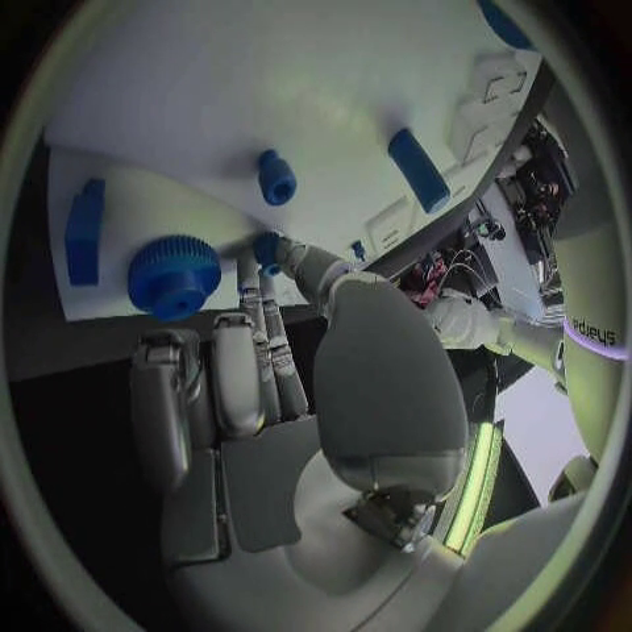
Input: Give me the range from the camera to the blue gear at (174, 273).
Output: 81 mm
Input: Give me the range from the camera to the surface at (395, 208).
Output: 159 mm
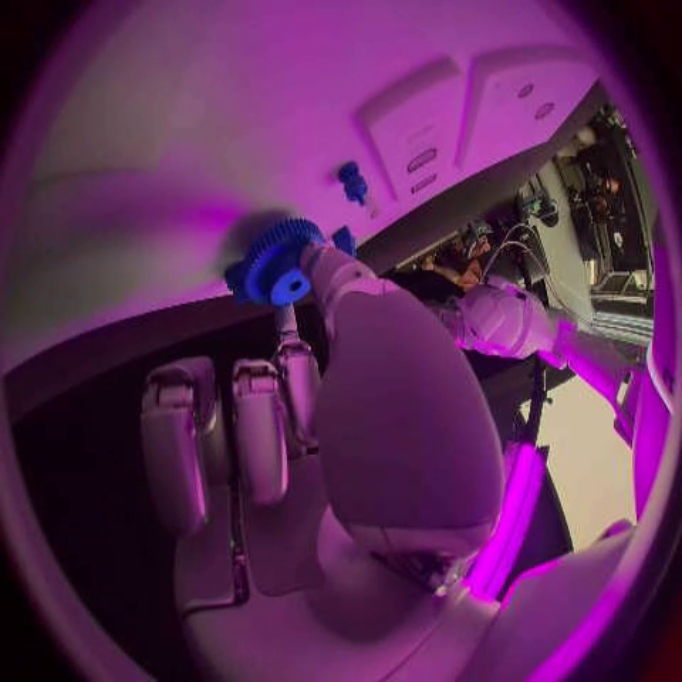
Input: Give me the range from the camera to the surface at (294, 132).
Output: 60 mm
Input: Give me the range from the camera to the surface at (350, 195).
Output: 103 mm
